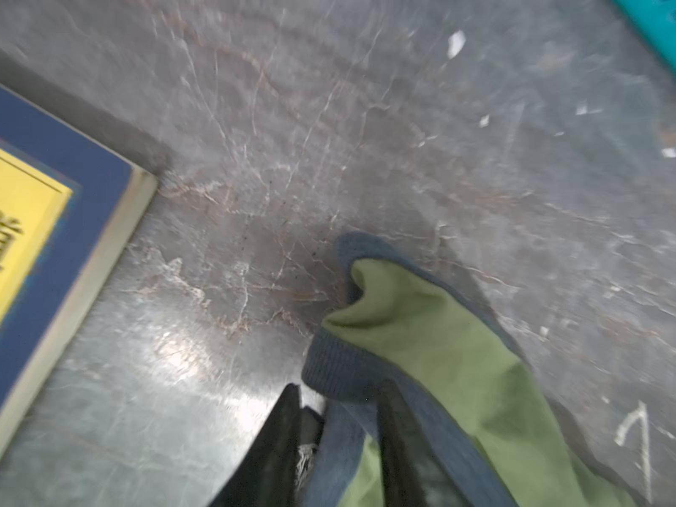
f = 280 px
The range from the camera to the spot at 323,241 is 0.12m.
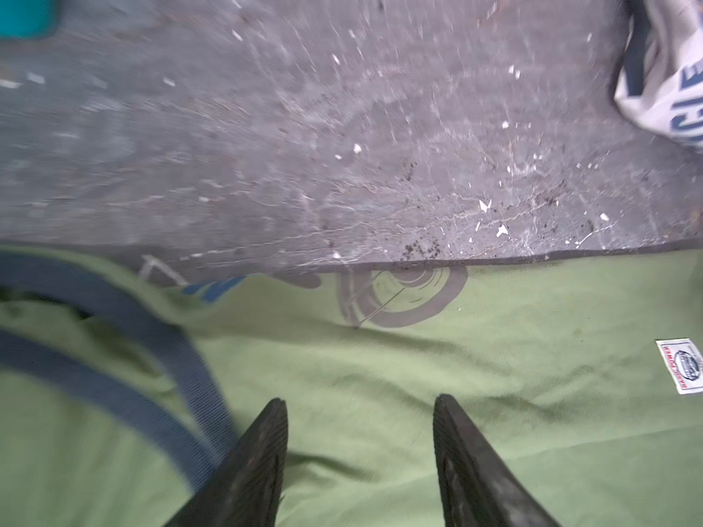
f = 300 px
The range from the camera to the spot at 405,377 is 0.21m.
